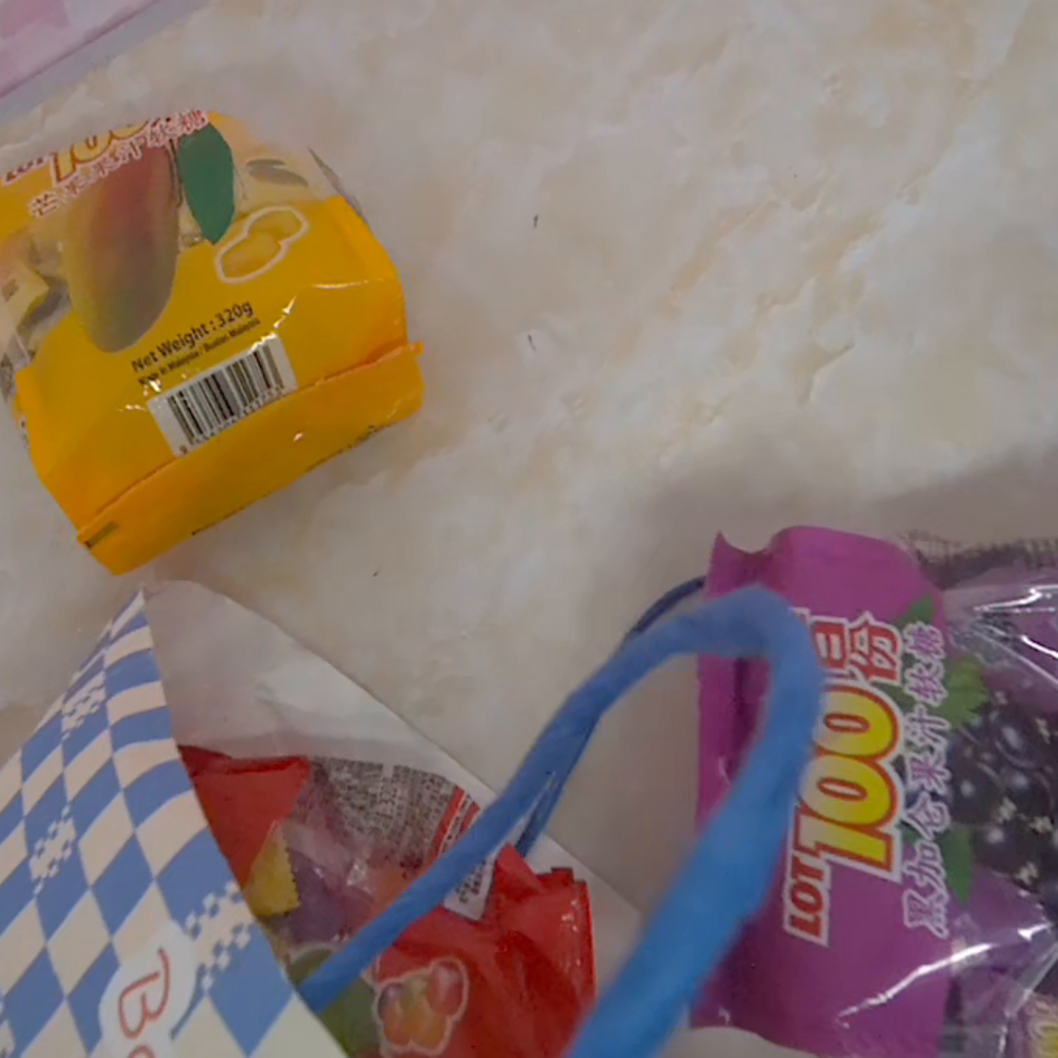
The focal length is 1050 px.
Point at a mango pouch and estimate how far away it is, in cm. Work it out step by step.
Pixel: (179, 325)
Opposite edges: (90, 138), (279, 489)
Apparent size = √((279 − 90)² + (489 − 138)²) = 399 px
Physical size ≈ 14.0 cm
Depth = focal length × physical size / apparent size = 1050 × 14.0 / 399 = 36.8 cm
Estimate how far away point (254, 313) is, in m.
0.34
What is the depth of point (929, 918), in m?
0.25
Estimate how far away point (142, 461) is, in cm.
34.0
